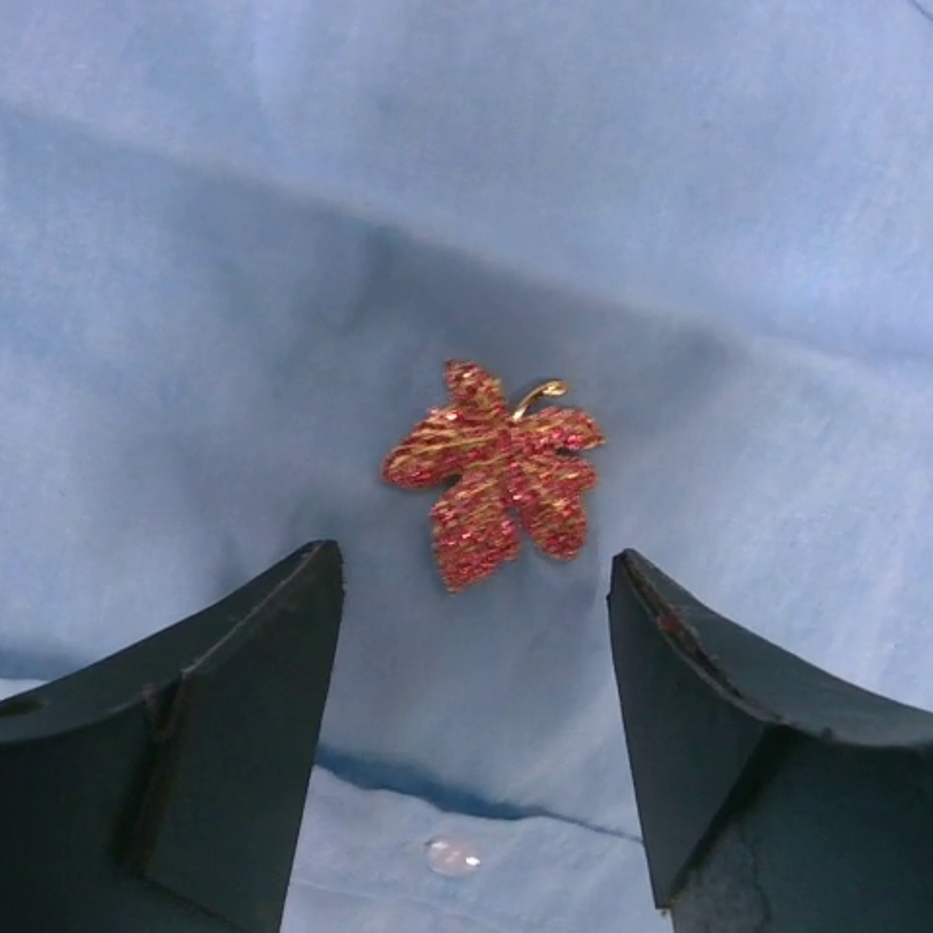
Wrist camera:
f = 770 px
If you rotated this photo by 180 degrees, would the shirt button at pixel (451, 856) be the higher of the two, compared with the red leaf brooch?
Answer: yes
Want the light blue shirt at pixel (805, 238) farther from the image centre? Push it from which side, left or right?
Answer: left
